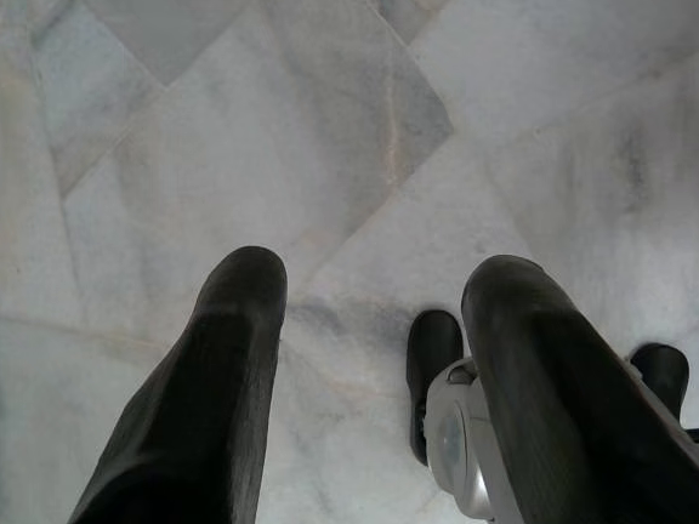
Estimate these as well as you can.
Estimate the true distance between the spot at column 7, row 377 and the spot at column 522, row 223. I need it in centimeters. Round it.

75 centimeters

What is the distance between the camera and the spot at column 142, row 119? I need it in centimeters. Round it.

69 centimeters

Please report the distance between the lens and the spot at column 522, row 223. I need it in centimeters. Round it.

65 centimeters

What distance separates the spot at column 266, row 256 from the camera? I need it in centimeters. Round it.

10 centimeters

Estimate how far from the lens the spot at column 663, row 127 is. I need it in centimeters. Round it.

64 centimeters

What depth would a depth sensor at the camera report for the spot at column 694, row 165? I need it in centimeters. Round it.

64 centimeters

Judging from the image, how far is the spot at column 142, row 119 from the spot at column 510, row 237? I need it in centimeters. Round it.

53 centimeters

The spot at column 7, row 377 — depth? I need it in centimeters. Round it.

70 centimeters

